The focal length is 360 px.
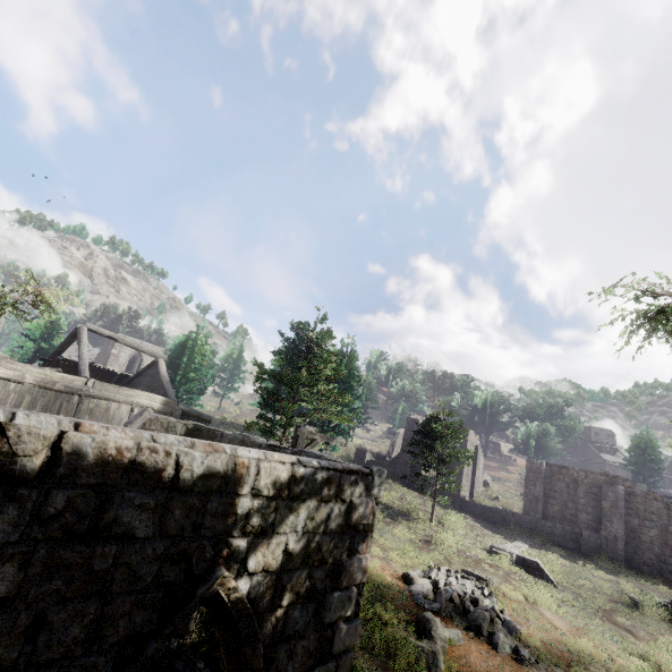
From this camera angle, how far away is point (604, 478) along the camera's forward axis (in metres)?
26.9

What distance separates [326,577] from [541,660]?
11.8 meters

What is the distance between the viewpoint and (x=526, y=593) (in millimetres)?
15557

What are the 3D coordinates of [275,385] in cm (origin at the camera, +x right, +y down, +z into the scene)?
(-628, 531, 3763)

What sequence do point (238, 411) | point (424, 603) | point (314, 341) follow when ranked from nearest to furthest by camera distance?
point (424, 603), point (314, 341), point (238, 411)

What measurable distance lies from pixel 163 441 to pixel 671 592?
31.7 meters

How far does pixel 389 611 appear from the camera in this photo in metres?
10.9

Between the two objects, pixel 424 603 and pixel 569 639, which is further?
pixel 569 639

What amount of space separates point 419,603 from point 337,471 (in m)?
10.1

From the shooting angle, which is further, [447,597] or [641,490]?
[641,490]

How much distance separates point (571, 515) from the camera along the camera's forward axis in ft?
89.1

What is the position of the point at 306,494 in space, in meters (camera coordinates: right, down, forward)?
(-0.39, 2.11, 4.75)

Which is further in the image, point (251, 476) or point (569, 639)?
point (569, 639)

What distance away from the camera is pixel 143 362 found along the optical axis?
154ft

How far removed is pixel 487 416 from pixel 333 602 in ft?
233

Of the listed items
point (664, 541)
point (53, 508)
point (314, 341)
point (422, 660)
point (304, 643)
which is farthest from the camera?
point (664, 541)

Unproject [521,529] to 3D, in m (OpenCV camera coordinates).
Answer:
(14.05, 14.76, 27.28)

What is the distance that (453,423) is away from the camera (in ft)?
81.6

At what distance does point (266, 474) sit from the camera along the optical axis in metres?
4.25

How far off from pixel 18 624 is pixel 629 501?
3410cm

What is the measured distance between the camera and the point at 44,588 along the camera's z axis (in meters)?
2.64

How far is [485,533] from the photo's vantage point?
24972mm

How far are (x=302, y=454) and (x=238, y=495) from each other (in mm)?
3007
